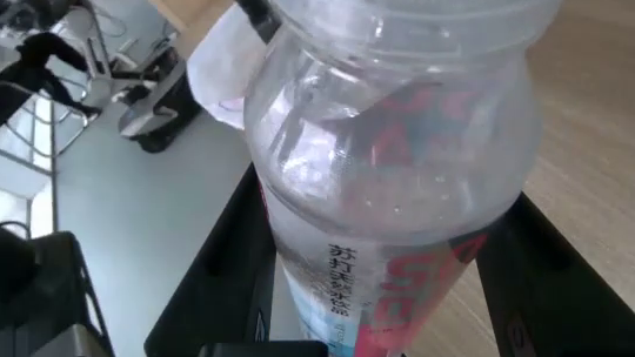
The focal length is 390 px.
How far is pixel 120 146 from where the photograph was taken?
2632 millimetres

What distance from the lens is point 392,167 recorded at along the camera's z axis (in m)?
0.066

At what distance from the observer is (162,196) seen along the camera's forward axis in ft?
6.817

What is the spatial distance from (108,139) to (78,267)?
252.9 cm

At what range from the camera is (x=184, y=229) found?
1844mm

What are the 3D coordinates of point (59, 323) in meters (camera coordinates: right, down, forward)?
(-0.322, 0.182, 0.492)

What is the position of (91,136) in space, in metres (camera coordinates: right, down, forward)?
(-1.711, -0.317, 2.983)

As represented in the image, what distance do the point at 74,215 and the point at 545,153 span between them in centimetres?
272.9

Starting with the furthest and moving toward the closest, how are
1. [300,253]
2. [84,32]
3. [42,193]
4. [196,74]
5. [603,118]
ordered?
[42,193] > [84,32] > [196,74] > [603,118] > [300,253]

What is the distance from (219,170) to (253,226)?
1.909m

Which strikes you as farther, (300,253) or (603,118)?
(603,118)

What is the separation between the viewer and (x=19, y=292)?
21.17 inches

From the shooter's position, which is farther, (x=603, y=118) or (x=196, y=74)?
(x=196, y=74)

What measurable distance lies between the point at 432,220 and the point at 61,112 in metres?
3.936

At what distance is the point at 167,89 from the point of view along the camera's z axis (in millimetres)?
2045

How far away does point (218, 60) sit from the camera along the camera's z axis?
23.56 inches

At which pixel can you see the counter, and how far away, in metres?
(630, 107), 0.326 metres

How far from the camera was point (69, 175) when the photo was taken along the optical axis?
2803 mm

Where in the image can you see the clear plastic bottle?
(395, 177)
